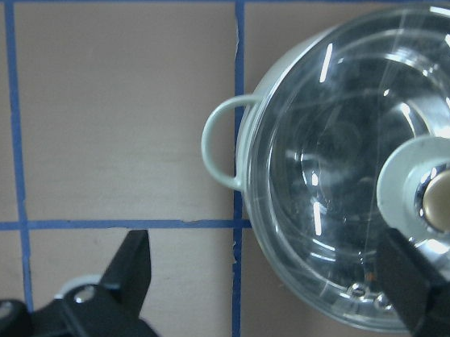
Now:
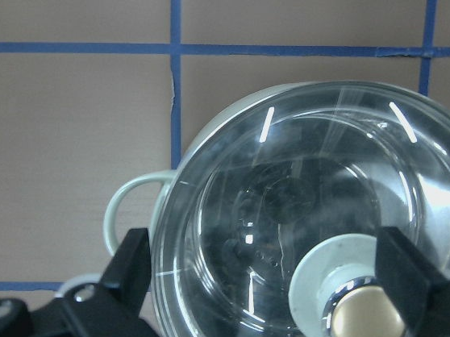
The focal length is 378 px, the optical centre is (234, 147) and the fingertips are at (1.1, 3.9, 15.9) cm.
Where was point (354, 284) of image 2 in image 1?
[437, 170]
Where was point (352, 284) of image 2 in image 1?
[435, 170]
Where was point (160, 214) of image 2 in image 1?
[254, 134]
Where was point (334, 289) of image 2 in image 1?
[419, 179]
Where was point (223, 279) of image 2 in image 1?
[296, 211]
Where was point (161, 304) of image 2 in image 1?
[261, 227]
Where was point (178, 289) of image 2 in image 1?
[273, 214]
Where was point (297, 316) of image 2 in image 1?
[385, 208]
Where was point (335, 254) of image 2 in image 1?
[418, 151]
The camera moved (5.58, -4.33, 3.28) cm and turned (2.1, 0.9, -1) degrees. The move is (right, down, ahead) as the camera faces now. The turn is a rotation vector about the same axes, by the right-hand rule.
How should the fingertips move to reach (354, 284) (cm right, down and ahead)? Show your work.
Match in image 1: (437, 170)
Lens distortion: small
Corrected for the turn = (437, 170) rotated by (-2.1, -0.9, 1) degrees = (429, 187)
Disparity in y = 187 - 284 = -97 px
Pixels from centre = 187 - 147 = 40 px
Depth = (focal length · move down - pixels from centre · move ahead) / disparity = (378 · (-4.33) - 40 · 3.28) / (-97) = (-1636.74 - 131.2) / (-97) = -1767.94 / (-97) = 18.2 cm
Right of the camera = (x - centre x) · depth / focal length = (354 - 234) · 18.2 / 378 = 5.8 cm
Down from the camera = (y - centre y) · depth / focal length = (284 - 147) · 18.2 / 378 = 6.6 cm
Offset = (right, down, depth) - fingertips = (5.8, 6.6, 18.2) - (1.1, 3.9, 15.9) = (4.7, 2.7, 2.3) cm
Between the fingers? no
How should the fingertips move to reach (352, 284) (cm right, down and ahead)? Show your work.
Match in image 1: (435, 170)
Lens distortion: small
Corrected for the turn = (435, 170) rotated by (-2.1, -0.9, 1) degrees = (427, 187)
Disparity in y = 187 - 284 = -97 px
Pixels from centre = 187 - 147 = 40 px
Depth = (focal length · move down - pixels from centre · move ahead) / disparity = (378 · (-4.33) - 40 · 3.28) / (-97) = (-1636.74 - 131.2) / (-97) = -1767.94 / (-97) = 18.2 cm
Right of the camera = (x - centre x) · depth / focal length = (352 - 234) · 18.2 / 378 = 5.7 cm
Down from the camera = (y - centre y) · depth / focal length = (284 - 147) · 18.2 / 378 = 6.6 cm
Offset = (right, down, depth) - fingertips = (5.7, 6.6, 18.2) - (1.1, 3.9, 15.9) = (4.6, 2.7, 2.3) cm
Between the fingers? no
